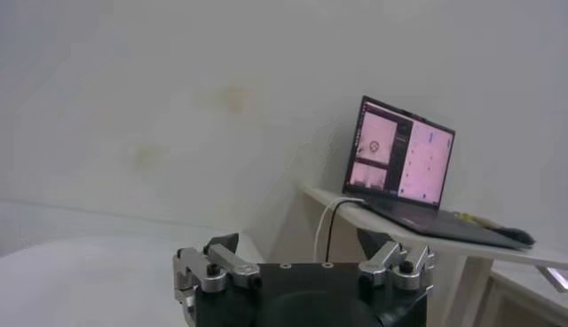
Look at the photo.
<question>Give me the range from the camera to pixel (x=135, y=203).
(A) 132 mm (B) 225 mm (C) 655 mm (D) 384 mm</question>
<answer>C</answer>
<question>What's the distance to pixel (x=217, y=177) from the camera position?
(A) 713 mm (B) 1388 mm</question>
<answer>A</answer>
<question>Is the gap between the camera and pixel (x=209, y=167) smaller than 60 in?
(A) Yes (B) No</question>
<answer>A</answer>
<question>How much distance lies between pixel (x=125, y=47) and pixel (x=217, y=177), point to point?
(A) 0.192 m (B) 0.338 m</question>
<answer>B</answer>
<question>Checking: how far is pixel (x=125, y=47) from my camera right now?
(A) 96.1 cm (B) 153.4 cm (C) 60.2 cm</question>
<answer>C</answer>
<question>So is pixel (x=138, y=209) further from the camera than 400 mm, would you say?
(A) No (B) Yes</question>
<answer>B</answer>
